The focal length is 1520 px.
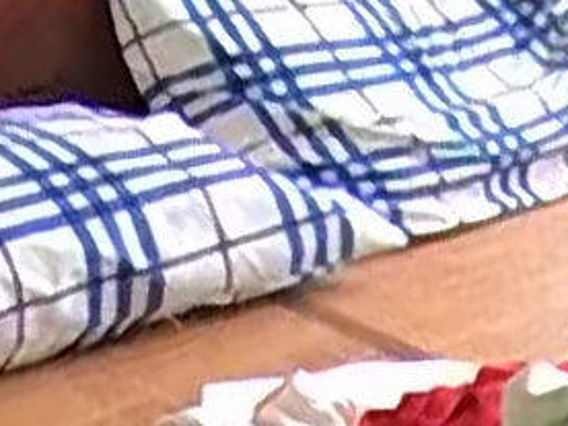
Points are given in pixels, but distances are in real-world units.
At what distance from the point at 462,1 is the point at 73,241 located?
693 millimetres

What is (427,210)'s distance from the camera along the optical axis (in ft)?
4.780

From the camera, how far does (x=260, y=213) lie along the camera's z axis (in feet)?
4.100

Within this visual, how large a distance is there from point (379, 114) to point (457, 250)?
6.95 inches

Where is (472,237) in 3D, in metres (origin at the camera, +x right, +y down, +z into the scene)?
(0.174, 0.023, 1.434)

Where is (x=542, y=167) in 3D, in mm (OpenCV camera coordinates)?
(256, -45, 1546)

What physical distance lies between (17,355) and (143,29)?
467 millimetres

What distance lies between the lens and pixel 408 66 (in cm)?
157.3

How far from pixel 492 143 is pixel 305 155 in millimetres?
208

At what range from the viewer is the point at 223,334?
4.004ft

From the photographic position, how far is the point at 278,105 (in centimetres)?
147.4

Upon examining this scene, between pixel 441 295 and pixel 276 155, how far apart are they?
207 mm

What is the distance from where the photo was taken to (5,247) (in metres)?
1.114

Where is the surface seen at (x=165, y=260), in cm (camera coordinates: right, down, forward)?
(-9.2, 3.7, 117.7)

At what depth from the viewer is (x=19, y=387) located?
110.0 centimetres

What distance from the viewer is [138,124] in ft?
4.323

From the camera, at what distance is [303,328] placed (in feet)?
4.118

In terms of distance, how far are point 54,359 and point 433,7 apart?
70.1 cm
